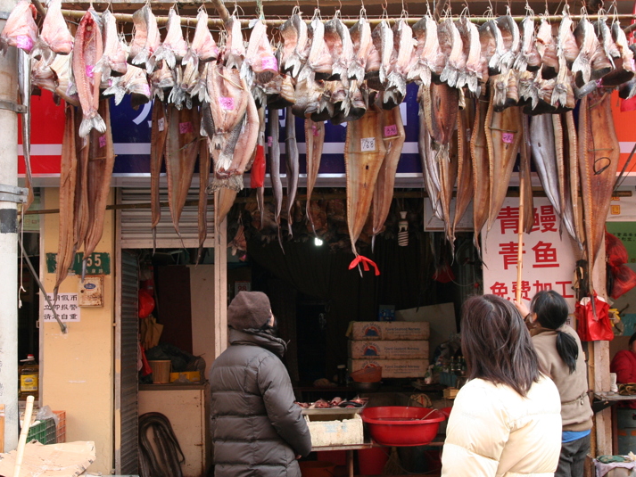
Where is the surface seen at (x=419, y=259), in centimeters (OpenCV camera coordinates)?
(151, 31, 1017)

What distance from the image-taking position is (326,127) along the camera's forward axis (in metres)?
5.79

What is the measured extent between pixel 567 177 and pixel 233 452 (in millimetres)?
3528

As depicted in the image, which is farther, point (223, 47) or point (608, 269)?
point (608, 269)

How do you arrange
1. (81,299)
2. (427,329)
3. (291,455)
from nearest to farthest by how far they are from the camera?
(291,455) → (81,299) → (427,329)

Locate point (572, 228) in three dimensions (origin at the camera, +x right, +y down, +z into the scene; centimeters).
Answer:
(206, -8, 560)

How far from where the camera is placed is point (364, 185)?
17.8ft

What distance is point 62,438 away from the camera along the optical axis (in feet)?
19.6

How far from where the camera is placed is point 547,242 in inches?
243

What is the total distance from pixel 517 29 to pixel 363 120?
4.26ft

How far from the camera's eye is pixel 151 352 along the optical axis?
7863mm

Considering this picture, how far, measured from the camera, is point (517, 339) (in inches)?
110

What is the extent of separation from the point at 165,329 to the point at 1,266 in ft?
15.8

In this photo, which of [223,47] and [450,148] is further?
[450,148]

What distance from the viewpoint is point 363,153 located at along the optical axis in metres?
5.40

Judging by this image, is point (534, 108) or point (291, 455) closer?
point (291, 455)

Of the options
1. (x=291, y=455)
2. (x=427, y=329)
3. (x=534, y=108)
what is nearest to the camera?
(x=291, y=455)

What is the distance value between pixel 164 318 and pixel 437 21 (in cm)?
538

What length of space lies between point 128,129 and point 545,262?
3.85 m

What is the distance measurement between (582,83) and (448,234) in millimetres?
1465

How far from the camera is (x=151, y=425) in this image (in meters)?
7.42

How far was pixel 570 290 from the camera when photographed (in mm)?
6159

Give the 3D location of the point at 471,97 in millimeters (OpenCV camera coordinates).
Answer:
(1243, -1147, 5563)
